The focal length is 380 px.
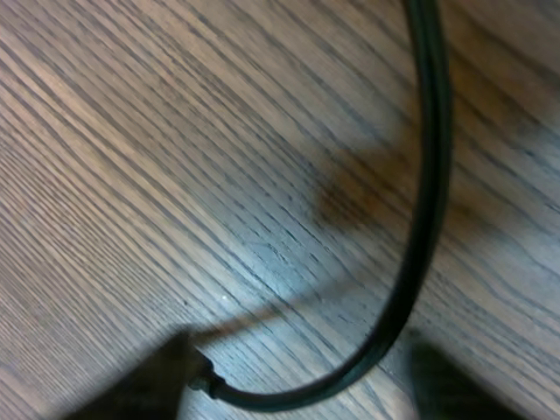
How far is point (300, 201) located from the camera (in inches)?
4.91

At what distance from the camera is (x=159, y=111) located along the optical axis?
0.445ft

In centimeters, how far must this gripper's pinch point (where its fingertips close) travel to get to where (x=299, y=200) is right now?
4.8

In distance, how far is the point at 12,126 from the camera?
6.48 inches

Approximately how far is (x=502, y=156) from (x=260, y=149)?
0.071m

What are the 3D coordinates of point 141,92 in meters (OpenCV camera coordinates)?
(-0.049, -0.041, 0.136)

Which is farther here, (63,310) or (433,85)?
(63,310)

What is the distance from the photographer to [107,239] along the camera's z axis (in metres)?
0.162

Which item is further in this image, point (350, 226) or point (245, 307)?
point (245, 307)

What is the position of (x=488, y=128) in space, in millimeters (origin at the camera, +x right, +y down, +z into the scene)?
(56, -22, 98)

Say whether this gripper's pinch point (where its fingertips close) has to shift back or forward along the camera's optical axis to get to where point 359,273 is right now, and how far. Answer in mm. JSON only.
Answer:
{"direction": "forward", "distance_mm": 29}

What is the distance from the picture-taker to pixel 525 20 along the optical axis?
0.089m

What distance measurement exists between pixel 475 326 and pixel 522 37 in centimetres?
8.2

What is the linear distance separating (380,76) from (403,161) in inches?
0.98

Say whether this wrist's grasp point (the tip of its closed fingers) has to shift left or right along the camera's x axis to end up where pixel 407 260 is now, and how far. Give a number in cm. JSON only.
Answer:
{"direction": "right", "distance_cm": 3.5}

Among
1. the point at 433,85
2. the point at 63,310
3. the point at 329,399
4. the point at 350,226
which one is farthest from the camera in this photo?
the point at 63,310

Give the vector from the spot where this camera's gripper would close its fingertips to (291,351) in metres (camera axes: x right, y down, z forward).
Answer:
(0.000, 0.019, 0.047)

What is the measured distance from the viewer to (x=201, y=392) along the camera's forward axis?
165 millimetres

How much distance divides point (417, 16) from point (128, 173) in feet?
0.370

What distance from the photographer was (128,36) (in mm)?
132

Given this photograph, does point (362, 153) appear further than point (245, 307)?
No

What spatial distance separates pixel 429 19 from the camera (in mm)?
96

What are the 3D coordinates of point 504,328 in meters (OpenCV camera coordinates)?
(0.068, 0.036, 0.111)

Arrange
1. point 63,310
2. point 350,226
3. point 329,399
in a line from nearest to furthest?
1. point 350,226
2. point 329,399
3. point 63,310

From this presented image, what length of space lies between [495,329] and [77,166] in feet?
0.536

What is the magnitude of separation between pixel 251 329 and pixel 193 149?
71 millimetres

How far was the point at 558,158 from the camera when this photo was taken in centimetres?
9.4
